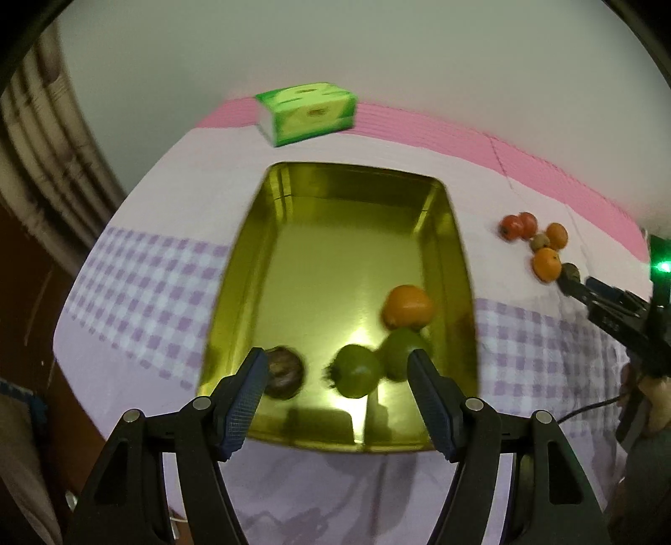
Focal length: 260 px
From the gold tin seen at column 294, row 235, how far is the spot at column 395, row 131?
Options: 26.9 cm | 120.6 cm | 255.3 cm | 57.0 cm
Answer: 26.9 cm
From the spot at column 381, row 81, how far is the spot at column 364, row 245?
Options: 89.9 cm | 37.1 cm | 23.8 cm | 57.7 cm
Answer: 37.1 cm
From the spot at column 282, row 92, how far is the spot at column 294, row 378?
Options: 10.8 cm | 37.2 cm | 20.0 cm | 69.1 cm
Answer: 37.2 cm
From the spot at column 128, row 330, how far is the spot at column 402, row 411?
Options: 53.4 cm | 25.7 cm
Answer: 25.7 cm
